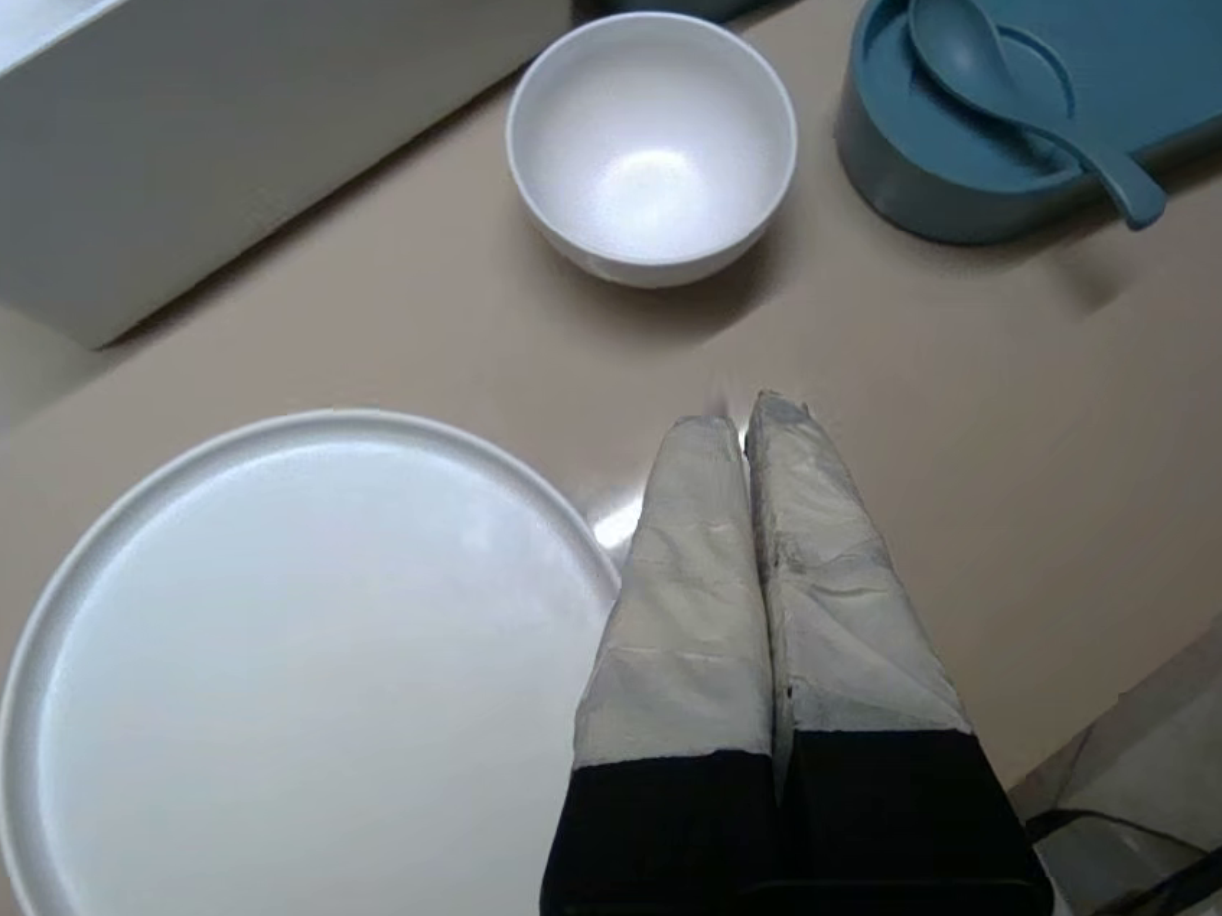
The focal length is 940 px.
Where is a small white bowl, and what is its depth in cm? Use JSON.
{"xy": [652, 124], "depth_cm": 41.4}
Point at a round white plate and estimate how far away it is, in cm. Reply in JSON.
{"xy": [300, 670], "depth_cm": 37.1}
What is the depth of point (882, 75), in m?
0.418
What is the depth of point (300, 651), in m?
0.373
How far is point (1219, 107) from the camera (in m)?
0.391
